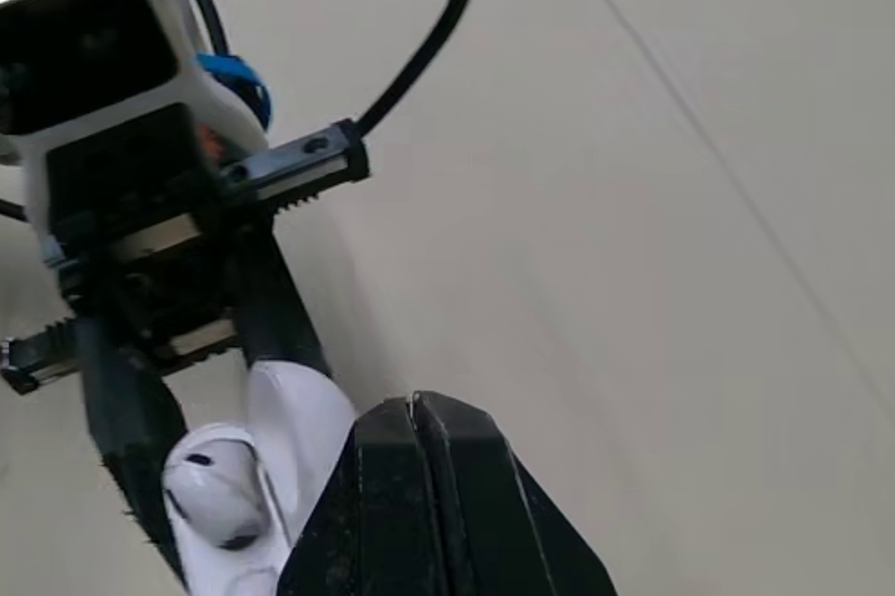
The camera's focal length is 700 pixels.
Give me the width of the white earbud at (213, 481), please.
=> 0.5 inches
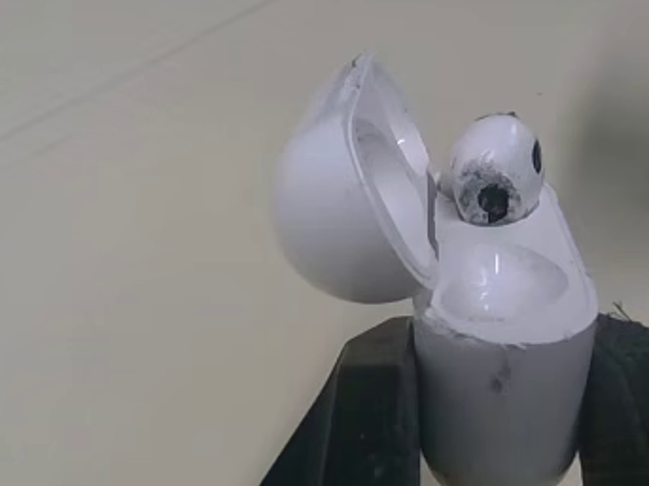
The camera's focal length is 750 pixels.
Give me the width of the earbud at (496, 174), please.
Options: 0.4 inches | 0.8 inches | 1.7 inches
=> 0.4 inches
